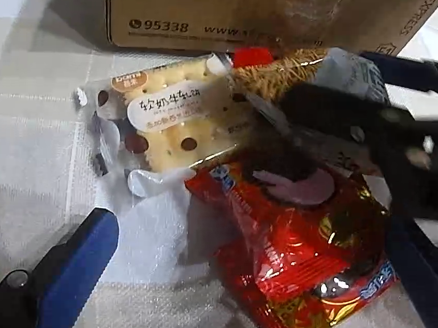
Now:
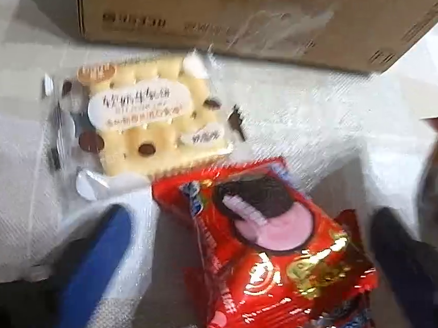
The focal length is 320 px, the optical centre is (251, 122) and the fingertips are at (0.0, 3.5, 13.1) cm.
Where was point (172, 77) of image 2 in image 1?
[199, 79]
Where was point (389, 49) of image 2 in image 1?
[390, 43]
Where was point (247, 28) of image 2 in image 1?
[261, 29]
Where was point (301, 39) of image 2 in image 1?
[310, 37]
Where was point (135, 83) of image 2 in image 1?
[166, 86]
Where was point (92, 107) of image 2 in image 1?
[131, 112]
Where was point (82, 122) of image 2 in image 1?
[124, 127]
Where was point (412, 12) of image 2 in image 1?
[408, 6]
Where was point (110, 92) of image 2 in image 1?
[145, 97]
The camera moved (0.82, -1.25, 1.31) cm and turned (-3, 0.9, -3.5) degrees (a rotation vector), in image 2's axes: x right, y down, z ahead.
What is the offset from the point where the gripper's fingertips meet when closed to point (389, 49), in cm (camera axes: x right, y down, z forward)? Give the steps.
Match in image 1: (390, 43)
Lens distortion: noticeable, but triangulation still works here
With the camera's turn undone = (390, 43) rotated by (3, -0.9, 3.5) degrees = (391, 34)
Shift in y = 34 - 49 = -15 px
Pixels from centre = 34 - 122 = -88 px
Depth = (focal length * move down - pixels from centre * move ahead) / shift = (320 * (-1.25) - (-88) * 1.31) / (-15) = (-400 - (-115.28)) / (-15) = -284.72 / (-15) = 19.0 cm
Right of the camera: about 8.9 cm
Down from the camera: about -4.7 cm
Offset = (right, down, depth) - fingertips = (8.9, -4.7, 19.0) - (0.0, 3.5, 13.1) = (8.9, -8.2, 5.9) cm
Between the fingers? no
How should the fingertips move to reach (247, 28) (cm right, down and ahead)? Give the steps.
Match in image 1: (261, 29)
Lens distortion: small
With the camera's turn undone = (261, 29) rotated by (3, -0.9, 3.5) degrees = (262, 11)
Shift in y = 11 - 28 = -17 px
Pixels from centre = 11 - 122 = -111 px
Depth = (focal length * move down - pixels from centre * move ahead) / shift = (320 * (-1.25) - (-111) * 1.31) / (-17) = (-400 - (-145.41)) / (-17) = -254.59 / (-17) = 15.0 cm
Right of the camera = (x - centre x) * depth / focal length = (247 - 251) * 15.0 / 320 = -0.2 cm
Down from the camera = (y - centre y) * depth / focal length = (28 - 122) * 15.0 / 320 = -4.4 cm
Offset = (right, down, depth) - fingertips = (-0.2, -4.4, 15.0) - (0.0, 3.5, 13.1) = (-0.2, -7.9, 1.9) cm
Between the fingers? no
